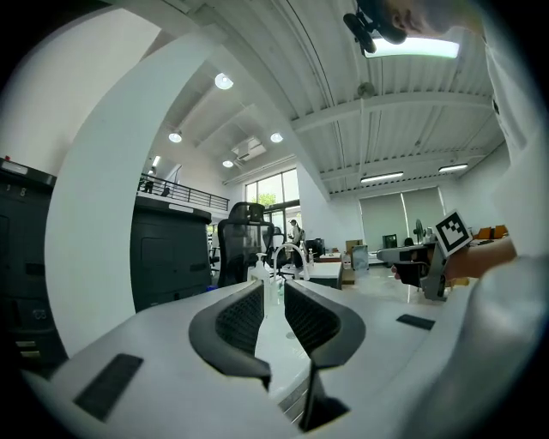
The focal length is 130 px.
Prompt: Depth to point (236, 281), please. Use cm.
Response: 99.4cm

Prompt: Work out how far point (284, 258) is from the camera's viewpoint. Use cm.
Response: 267.0cm

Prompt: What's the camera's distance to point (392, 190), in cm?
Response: 396.3cm

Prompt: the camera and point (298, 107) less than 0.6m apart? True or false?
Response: false

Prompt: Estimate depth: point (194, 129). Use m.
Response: 4.772m

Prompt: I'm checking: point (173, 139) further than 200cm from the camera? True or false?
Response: true

